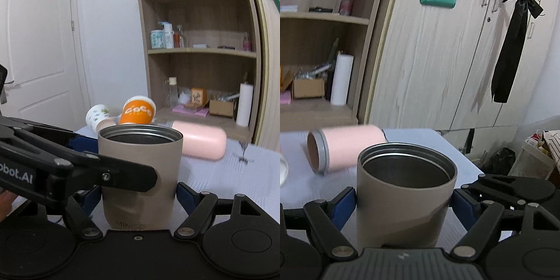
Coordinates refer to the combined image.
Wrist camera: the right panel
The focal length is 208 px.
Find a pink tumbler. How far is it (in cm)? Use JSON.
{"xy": [347, 149], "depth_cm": 28.0}
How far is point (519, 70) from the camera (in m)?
0.96
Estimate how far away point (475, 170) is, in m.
0.40
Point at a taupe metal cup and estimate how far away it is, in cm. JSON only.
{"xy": [404, 194], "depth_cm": 11.0}
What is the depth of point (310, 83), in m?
0.67
